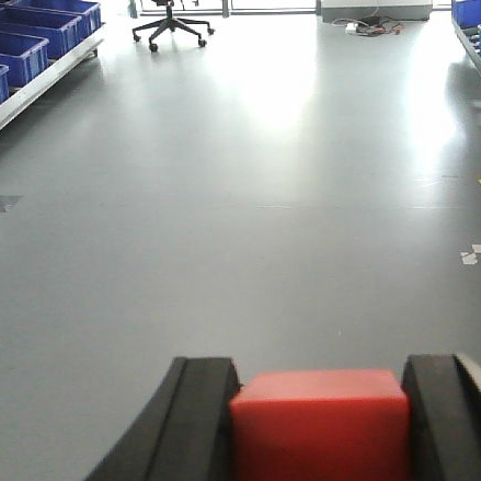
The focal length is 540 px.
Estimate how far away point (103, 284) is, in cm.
177.9
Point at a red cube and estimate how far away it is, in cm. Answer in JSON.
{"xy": [321, 455], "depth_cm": 9.6}
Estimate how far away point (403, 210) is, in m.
2.097
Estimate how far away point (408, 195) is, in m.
2.190
